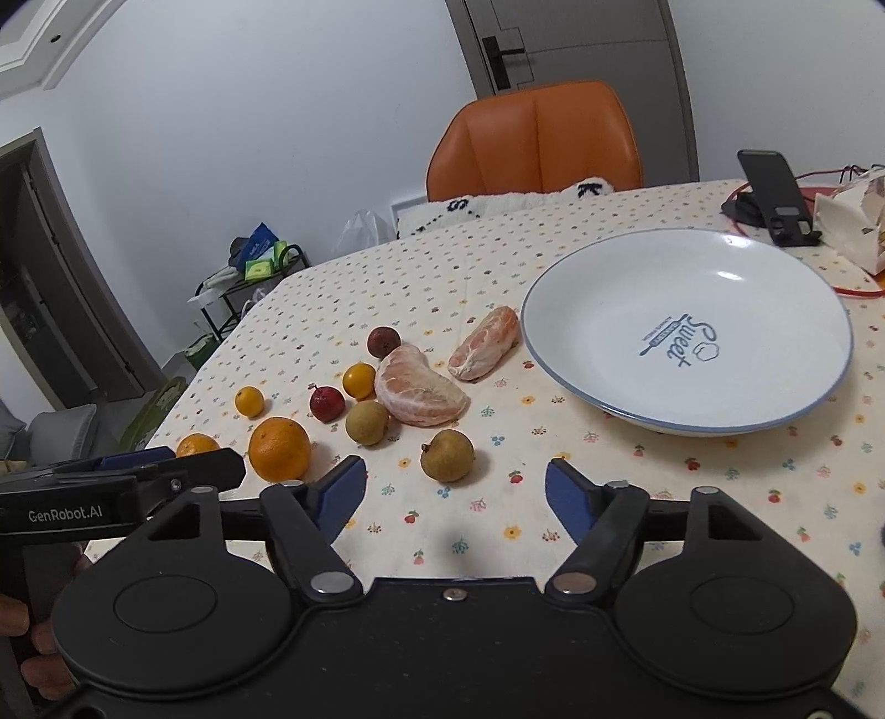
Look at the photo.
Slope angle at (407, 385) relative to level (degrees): 14
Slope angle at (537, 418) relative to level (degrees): 0
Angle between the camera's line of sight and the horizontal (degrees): 34
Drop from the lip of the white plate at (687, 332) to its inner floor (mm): 35
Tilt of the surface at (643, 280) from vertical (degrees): 60
